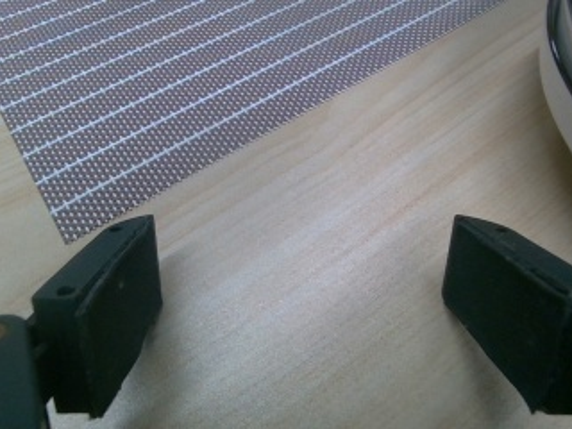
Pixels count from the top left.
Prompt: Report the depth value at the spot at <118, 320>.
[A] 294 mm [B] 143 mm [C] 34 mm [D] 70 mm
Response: [D]

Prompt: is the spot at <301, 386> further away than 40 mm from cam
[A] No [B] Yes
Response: [B]

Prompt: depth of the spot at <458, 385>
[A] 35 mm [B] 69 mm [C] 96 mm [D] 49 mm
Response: [C]

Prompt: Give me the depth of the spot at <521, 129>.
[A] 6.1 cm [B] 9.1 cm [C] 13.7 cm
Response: [C]

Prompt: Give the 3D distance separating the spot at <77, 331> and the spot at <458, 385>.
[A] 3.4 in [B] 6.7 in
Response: [A]

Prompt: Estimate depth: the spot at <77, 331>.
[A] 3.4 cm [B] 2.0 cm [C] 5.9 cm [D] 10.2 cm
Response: [C]

